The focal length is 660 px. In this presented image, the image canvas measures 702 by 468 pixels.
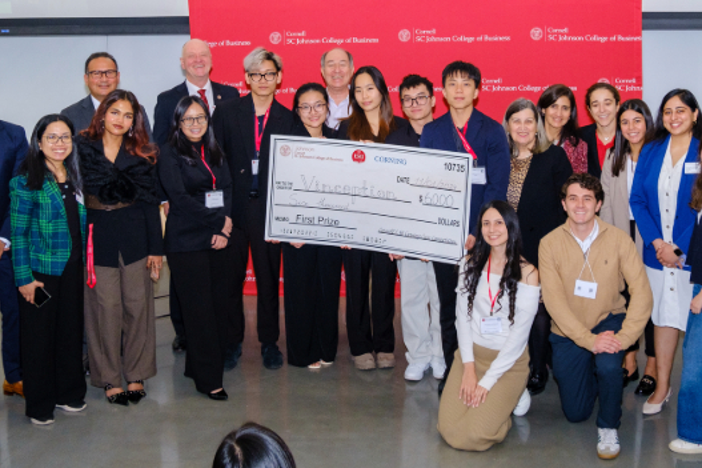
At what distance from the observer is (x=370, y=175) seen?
4.27 metres

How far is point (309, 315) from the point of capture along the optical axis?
461 cm

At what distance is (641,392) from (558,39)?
353cm

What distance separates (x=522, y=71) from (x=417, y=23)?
112cm

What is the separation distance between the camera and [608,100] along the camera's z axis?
4.44 m

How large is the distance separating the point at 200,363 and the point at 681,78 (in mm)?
5587

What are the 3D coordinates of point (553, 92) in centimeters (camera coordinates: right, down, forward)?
(138, -96, 445)

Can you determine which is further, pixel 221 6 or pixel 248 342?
pixel 221 6

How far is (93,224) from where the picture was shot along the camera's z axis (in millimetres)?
3927

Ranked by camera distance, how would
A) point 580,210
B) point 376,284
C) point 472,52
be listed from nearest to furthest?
point 580,210 → point 376,284 → point 472,52

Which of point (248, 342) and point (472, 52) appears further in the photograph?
point (472, 52)

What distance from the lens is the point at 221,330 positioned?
4331 mm

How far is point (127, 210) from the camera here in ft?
13.0

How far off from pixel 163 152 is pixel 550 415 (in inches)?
111

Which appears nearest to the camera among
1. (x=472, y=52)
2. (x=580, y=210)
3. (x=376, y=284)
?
(x=580, y=210)

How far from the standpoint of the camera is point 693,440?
341cm

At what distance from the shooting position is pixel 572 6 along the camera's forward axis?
244 inches

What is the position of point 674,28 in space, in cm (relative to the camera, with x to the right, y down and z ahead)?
(329, -208, 664)

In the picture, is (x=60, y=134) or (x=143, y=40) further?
(x=143, y=40)

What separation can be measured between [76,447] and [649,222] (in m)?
3.52

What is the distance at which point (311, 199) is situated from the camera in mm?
4382

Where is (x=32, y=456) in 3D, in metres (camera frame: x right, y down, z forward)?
(-1.67, 1.16, 3.46)

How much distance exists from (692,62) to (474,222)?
4.02m
